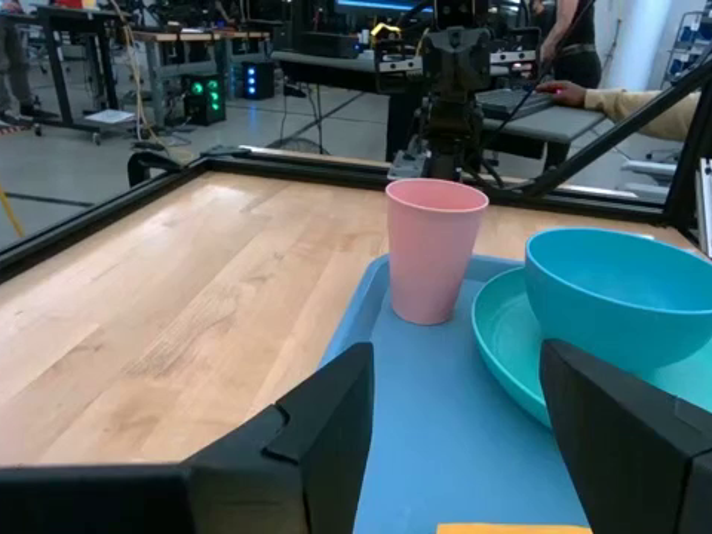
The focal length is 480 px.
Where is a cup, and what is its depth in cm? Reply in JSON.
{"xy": [432, 244], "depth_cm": 38.1}
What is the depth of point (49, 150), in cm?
362.2
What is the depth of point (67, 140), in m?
3.906
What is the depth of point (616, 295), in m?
0.424
